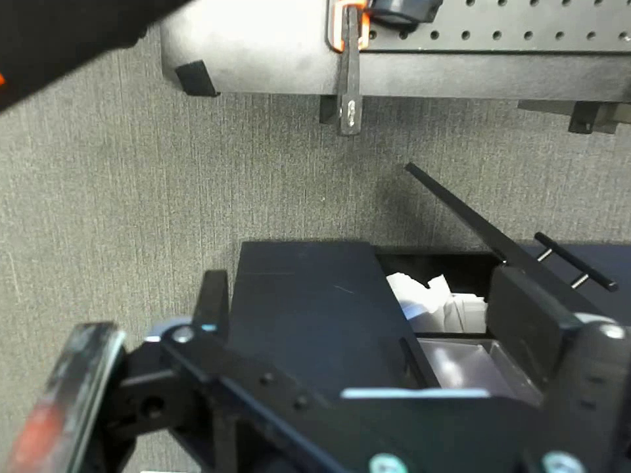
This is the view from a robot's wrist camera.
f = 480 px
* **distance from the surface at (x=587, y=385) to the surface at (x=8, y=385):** 1.713 m
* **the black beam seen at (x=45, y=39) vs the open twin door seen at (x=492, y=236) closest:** the black beam
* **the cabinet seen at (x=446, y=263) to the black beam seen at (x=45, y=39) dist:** 1.182 m
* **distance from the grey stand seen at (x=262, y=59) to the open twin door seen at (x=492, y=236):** 0.447 m
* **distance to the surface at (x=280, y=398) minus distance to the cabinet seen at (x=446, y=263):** -1.146 m
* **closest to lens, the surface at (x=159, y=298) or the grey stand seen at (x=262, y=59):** the grey stand seen at (x=262, y=59)
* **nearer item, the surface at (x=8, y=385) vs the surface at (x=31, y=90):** the surface at (x=31, y=90)
